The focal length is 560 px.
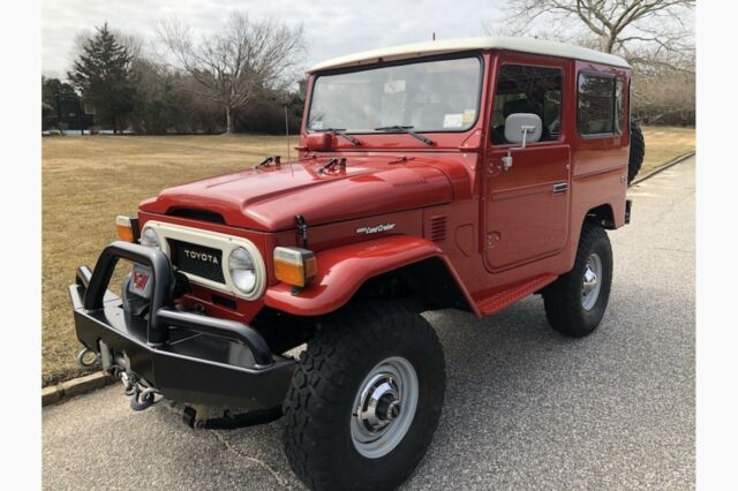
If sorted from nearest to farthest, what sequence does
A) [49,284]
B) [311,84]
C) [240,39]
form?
[311,84] → [49,284] → [240,39]

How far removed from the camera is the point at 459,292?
2.99 m

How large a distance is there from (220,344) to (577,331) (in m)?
2.99

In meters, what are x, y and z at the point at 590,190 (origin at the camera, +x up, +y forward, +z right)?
(0.42, 4.30, 1.72)

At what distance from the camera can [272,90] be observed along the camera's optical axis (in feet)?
140

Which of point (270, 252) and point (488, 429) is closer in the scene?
point (270, 252)

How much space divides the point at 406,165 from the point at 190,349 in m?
1.55

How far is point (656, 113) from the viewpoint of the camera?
38.0 m

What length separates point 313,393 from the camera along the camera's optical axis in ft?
7.66

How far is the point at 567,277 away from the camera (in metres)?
4.28

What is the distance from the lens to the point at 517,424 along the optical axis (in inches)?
128

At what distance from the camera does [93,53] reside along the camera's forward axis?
1724 inches

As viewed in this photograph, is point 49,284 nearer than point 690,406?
No

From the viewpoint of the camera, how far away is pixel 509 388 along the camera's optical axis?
12.1 feet

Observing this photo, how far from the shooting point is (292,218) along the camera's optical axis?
2459 mm

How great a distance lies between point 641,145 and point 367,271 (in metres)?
4.06

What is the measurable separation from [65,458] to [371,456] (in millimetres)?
1710

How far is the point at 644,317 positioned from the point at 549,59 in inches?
103

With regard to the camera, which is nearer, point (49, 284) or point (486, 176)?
point (486, 176)

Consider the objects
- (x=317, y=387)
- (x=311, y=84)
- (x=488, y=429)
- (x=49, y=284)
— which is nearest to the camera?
(x=317, y=387)

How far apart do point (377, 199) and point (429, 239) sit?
1.49ft

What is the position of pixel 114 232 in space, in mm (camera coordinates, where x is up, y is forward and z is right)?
(188, 7879, -3605)

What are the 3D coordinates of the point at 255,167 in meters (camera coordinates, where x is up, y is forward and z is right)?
(0.49, 3.51, -0.72)
